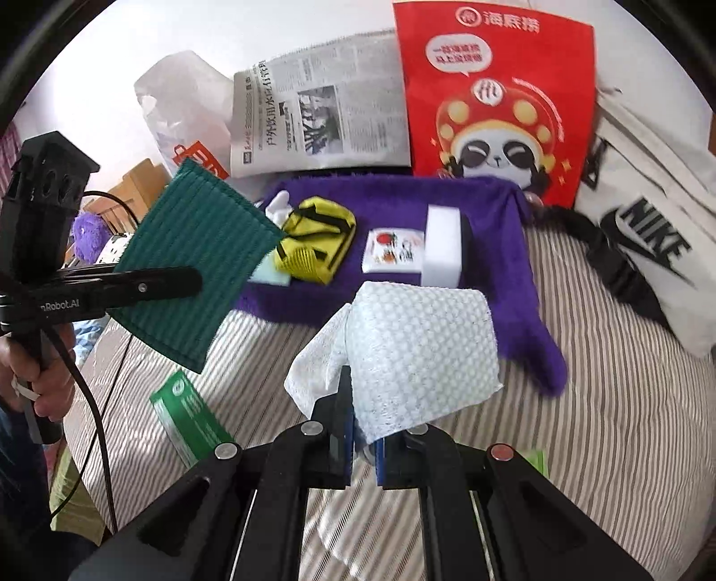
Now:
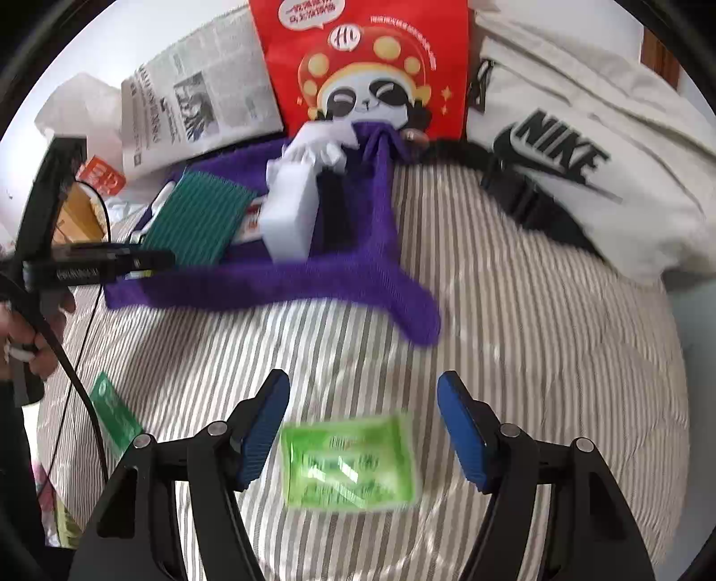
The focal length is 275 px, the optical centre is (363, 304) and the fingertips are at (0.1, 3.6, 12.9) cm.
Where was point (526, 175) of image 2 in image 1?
[627, 255]
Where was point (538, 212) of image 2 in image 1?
[633, 288]
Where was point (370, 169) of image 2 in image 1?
[499, 224]
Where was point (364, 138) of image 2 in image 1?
[494, 192]
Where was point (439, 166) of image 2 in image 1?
[551, 232]
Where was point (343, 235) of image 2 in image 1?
[480, 284]
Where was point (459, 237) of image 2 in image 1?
[573, 301]
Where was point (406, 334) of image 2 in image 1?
[540, 381]
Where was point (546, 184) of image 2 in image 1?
[640, 264]
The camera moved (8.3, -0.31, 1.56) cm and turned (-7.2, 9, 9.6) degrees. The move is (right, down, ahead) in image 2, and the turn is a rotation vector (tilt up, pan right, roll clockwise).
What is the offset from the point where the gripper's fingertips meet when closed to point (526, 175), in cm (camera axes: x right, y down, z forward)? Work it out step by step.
In image 1: (627, 255)
Lens distortion: too large to triangulate
Estimated depth ≈ 19.9 cm
Right of the camera ≈ 14.9 cm
Down from the camera ≈ -11.7 cm
From the fingertips = (right, down, depth) - fingertips = (14.9, -11.7, 19.9) - (0.1, 3.6, 12.9) = (14.8, -15.3, 7.0) cm
Would the fingertips close on that exact spot? no
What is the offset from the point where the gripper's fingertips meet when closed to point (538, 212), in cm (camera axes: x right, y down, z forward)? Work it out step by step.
In image 1: (633, 288)
Lens distortion: too large to triangulate
Estimated depth ≈ 19.9 cm
Right of the camera ≈ 15.6 cm
Down from the camera ≈ -8.2 cm
From the fingertips = (right, down, depth) - fingertips = (15.6, -8.2, 19.9) - (0.1, 3.6, 12.9) = (15.5, -11.8, 7.0) cm
Would the fingertips close on that exact spot? no
